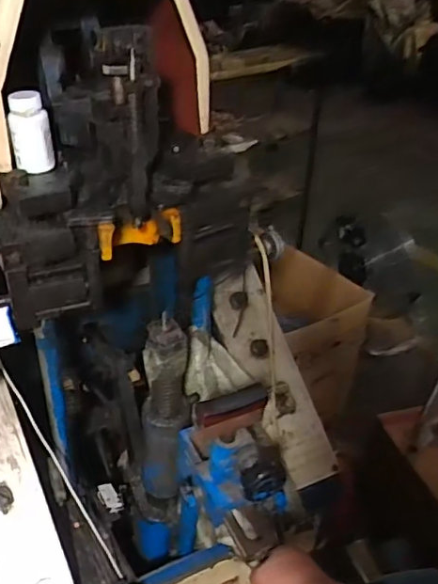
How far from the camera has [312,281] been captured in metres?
1.55

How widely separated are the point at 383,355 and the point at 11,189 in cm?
214.9

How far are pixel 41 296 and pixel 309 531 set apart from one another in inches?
28.37

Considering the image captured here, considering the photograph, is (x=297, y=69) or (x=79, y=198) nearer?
(x=79, y=198)

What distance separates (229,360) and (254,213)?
4.965 feet

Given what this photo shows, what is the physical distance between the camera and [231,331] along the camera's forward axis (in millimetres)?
1067

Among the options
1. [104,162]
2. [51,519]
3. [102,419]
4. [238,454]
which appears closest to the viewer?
[238,454]

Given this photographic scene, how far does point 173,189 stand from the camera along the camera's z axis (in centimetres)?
79.6

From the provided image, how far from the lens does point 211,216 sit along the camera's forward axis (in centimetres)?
86.4

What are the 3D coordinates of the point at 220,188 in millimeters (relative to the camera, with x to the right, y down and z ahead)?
(0, -148, 854)

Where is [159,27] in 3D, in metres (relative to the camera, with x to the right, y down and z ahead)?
(-0.082, -0.347, 0.799)

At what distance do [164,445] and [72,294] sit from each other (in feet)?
0.88

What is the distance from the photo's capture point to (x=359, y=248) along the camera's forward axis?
7.753 feet

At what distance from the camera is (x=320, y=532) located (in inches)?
44.54

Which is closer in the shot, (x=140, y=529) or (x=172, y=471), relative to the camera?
(x=172, y=471)

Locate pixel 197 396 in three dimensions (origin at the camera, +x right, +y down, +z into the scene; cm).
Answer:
(-3.5, 17.4, 93.8)

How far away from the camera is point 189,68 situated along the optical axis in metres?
0.81

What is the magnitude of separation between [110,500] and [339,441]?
1.05 m

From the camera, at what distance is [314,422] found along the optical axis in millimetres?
1051

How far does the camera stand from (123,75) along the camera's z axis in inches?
26.67

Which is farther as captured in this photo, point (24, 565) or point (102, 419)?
point (102, 419)

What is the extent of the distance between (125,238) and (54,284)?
138mm

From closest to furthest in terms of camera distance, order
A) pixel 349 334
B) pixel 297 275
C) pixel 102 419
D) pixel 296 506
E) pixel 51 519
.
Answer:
pixel 51 519 → pixel 296 506 → pixel 102 419 → pixel 349 334 → pixel 297 275
